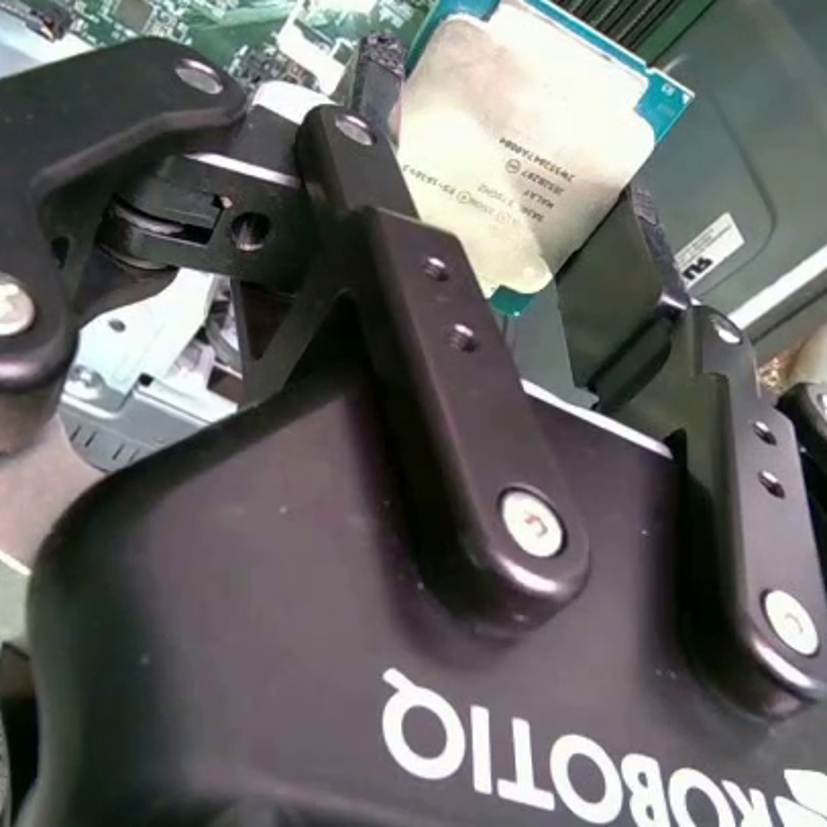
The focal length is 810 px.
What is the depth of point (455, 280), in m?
0.094
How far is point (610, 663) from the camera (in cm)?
7.4
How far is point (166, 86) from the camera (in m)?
0.106
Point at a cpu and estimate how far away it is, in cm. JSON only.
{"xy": [548, 94], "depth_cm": 14.9}
